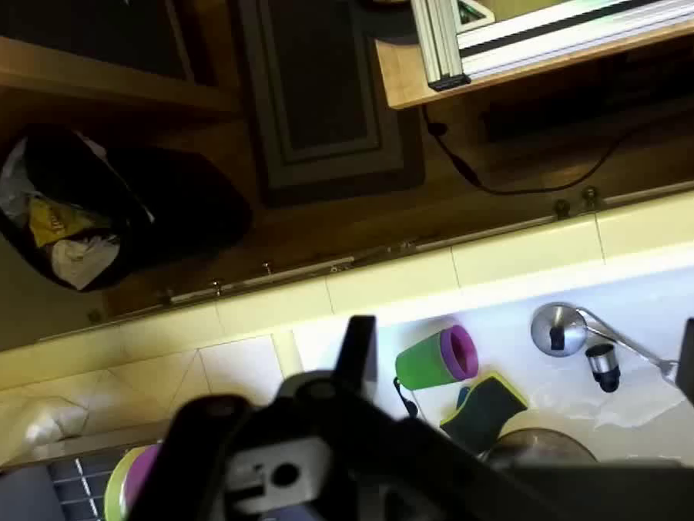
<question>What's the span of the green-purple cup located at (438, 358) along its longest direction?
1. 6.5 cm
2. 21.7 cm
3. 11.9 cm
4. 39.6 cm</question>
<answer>3</answer>
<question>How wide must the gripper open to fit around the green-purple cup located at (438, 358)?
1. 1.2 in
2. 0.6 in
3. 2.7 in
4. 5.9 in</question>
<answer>3</answer>
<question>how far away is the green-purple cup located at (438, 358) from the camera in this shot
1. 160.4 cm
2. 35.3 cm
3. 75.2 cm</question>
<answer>3</answer>
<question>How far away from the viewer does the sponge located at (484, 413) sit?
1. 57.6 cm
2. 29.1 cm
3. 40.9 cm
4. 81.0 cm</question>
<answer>4</answer>
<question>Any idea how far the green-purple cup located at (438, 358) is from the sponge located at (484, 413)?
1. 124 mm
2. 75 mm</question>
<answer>1</answer>
